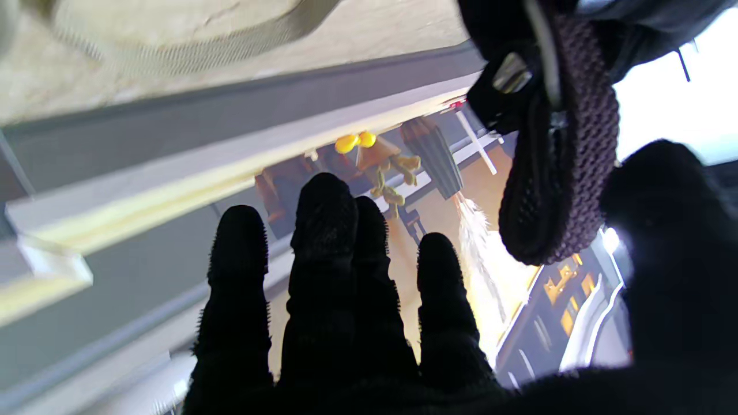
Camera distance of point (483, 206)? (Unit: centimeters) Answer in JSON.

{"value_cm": 75.6}

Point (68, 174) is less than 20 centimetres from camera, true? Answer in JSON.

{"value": false}

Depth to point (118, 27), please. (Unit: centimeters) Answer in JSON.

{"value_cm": 26.1}

